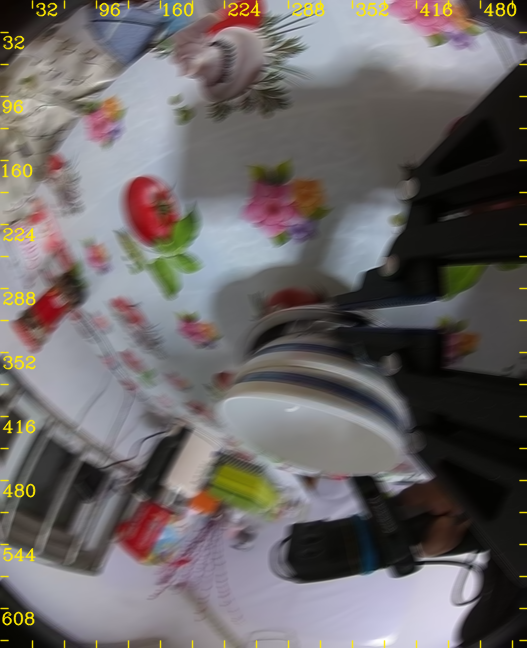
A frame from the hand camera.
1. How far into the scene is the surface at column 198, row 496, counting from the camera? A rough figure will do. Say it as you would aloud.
sixty-nine centimetres
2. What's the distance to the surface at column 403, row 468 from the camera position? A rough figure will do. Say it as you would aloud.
thirty-nine centimetres
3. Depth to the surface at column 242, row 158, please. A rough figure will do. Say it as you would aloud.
thirteen centimetres
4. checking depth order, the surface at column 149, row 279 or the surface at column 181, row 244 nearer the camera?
the surface at column 181, row 244
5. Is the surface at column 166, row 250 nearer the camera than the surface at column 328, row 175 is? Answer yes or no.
no
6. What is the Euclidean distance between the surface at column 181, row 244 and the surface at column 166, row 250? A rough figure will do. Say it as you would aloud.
two centimetres
